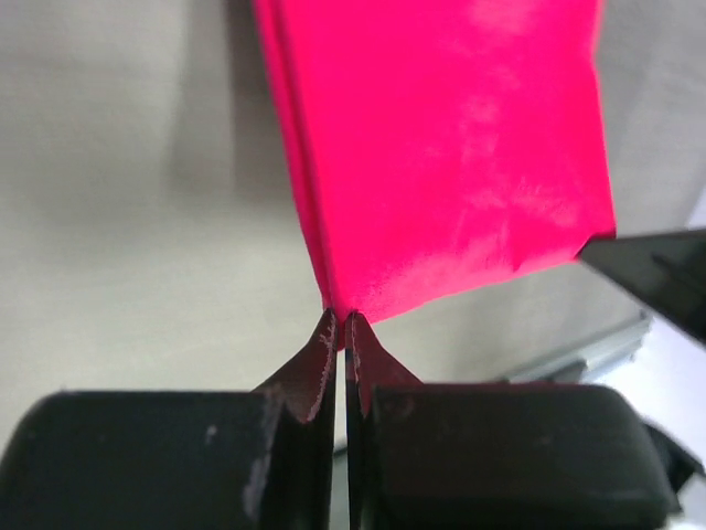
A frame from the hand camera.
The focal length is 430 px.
1. What's the depth to the surface at 18,354?
A. 61.6 cm
B. 119.8 cm
C. 31.6 cm
D. 16.3 cm
D
2. What distance is the surface at 528,89 from the camera at?
A. 11.9 cm
B. 21.5 cm
C. 6.6 cm
B
3. I wonder if the surface at 520,82 is further away from the camera than the surface at 673,489.
A. No
B. Yes
A
4. What distance separates the surface at 648,49 from the camera?
A. 65.0 cm
B. 91.9 cm
C. 32.5 cm
D. 45.9 cm
C
5. how much farther is the surface at 559,290 compared to the surface at 195,484
A. 103.7 cm
B. 39.0 cm
C. 23.9 cm
D. 63.6 cm
B
6. Straight-line distance, the surface at 673,489 to the surface at 648,49?
A. 70.2 cm
B. 36.7 cm
B
